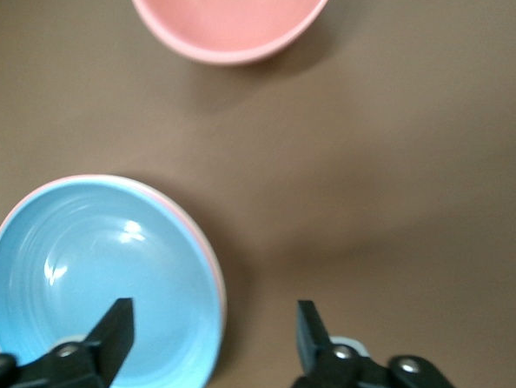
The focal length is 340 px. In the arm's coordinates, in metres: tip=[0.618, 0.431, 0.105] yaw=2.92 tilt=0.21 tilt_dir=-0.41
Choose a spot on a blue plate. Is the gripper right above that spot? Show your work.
Blue plate: at (100, 285)
Spot straight below the gripper: (253, 255)
Error right in the image ~ -0.130 m
Error up in the image ~ -0.028 m
Image right, in the arm's axes = (cos(yaw), sin(yaw)) = (cos(2.92), sin(2.92)) = (-0.976, 0.220)
Image up, in the arm's axes = (-sin(yaw), cos(yaw)) = (-0.220, -0.976)
Move = error right * image right + error up * image up = -0.130 * (-0.976, 0.220) + (-0.028) * (-0.220, -0.976) = (0.133, -0.001) m
New position = tip + move = (0.618, 0.431) + (0.133, -0.001) = (0.751, 0.430) m
Length of the move = sqrt(0.133**2 + (-0.001)**2) = 0.133 m
Lined up (within 0.02 m)? 0.133 >= 0.02, so no
